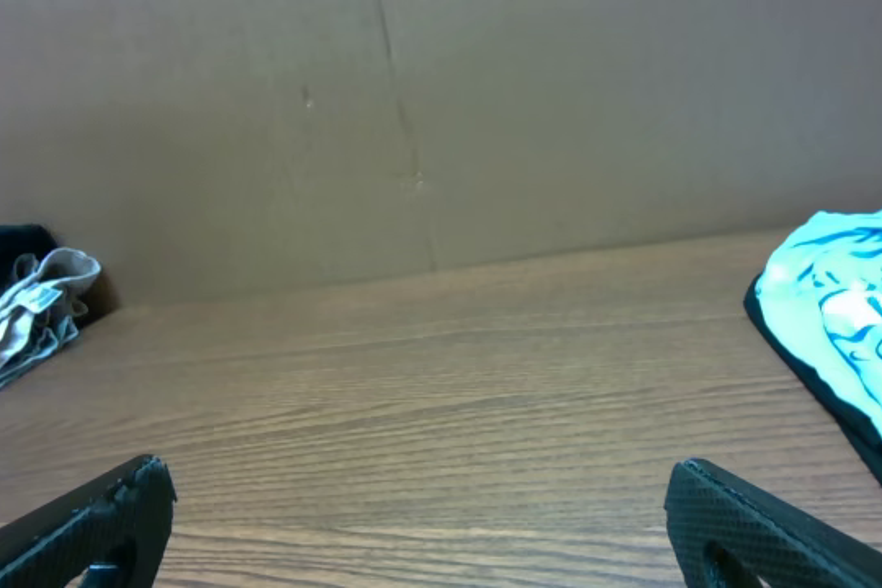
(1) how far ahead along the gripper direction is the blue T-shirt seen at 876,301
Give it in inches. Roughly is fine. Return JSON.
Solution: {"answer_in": 11}
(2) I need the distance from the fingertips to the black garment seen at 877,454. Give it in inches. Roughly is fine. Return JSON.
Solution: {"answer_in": 12}
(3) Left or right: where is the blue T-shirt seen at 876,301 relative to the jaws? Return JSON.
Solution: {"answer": "right"}
